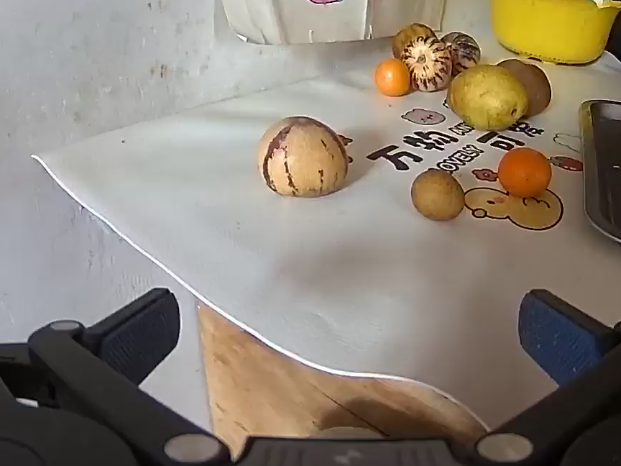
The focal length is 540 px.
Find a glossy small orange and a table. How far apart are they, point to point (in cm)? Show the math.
Glossy small orange: pixel (524, 171), depth ≈ 31.5 cm
Table: pixel (315, 263), depth ≈ 24.6 cm
Difference in the image plane ≈ 13.0 cm
Depth difference = 31.5 − 24.6 = 6.9 cm
Distance = √(difference in the image plane² + depth difference²) = √(13.0² + 6.9²) = 14.7 cm
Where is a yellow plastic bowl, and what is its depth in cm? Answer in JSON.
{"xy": [553, 16], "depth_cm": 62.3}
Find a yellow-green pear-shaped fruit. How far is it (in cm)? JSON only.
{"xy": [486, 97], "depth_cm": 39.8}
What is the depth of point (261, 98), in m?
0.45
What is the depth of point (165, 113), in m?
0.40
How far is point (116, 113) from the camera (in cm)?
36.6
